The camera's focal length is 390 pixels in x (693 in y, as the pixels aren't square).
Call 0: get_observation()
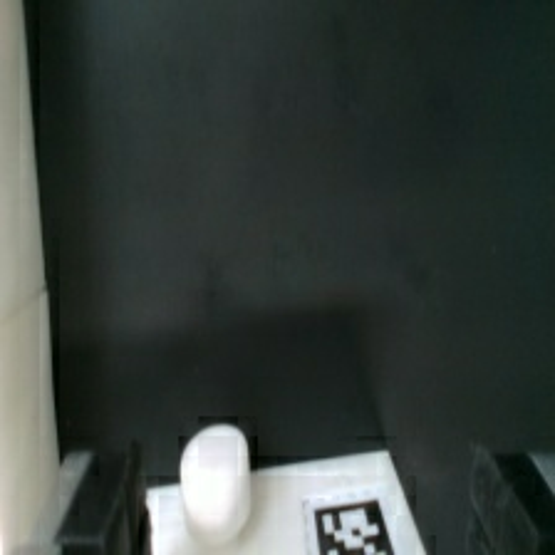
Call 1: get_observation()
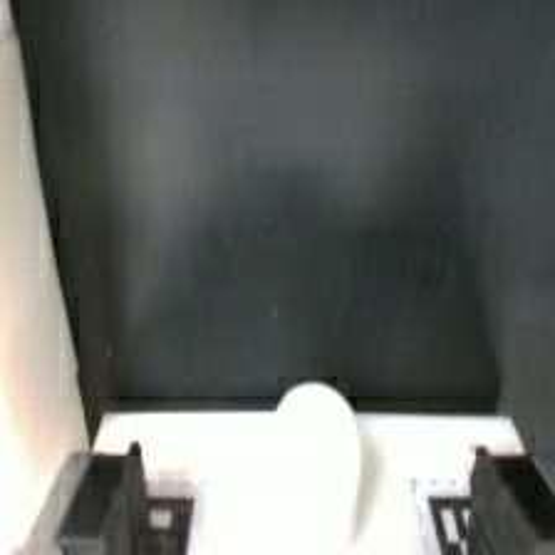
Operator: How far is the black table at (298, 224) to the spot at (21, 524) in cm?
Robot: 7.2
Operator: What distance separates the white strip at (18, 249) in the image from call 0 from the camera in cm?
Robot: 10.9
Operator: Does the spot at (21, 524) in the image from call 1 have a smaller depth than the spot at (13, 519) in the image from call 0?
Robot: Yes
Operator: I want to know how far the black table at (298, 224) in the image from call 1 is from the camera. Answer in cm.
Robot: 9.5
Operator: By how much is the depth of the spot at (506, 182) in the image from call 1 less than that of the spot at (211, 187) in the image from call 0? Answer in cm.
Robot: 2.8
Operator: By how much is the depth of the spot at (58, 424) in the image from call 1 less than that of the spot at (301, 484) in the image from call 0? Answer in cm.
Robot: 3.1
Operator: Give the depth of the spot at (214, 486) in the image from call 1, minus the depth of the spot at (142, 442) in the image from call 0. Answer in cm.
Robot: -4.1
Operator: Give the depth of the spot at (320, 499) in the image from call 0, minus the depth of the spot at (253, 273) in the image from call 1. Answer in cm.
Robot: 2.6
